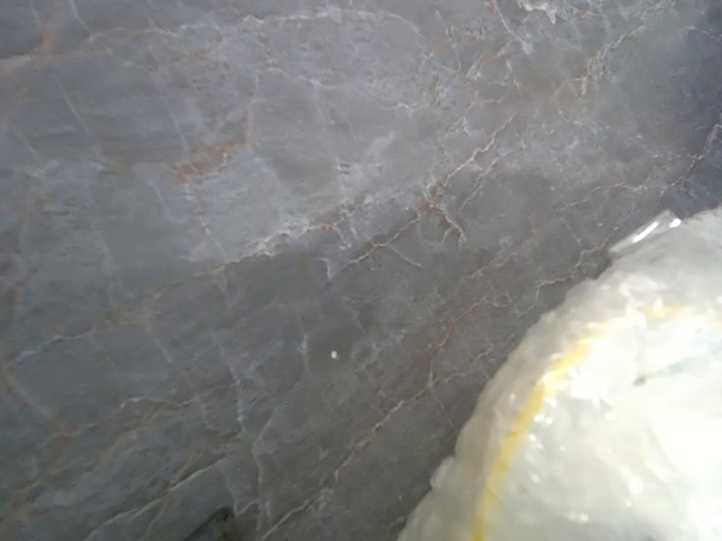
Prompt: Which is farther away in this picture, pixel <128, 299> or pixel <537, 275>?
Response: pixel <537, 275>

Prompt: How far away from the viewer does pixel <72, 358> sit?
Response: ~10cm

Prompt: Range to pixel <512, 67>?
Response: ~15cm

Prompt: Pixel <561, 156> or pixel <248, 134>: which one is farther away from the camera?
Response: pixel <561, 156>

